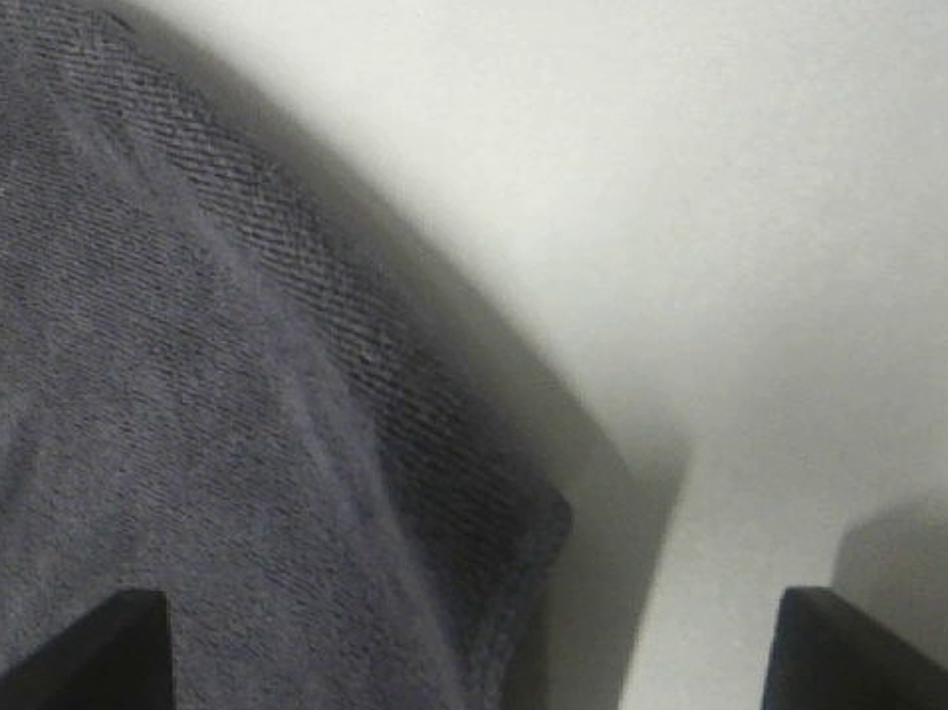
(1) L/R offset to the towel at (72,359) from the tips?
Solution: Estimate: 8.3 cm to the left.
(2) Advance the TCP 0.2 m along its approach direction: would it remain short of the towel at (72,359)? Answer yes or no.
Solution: No
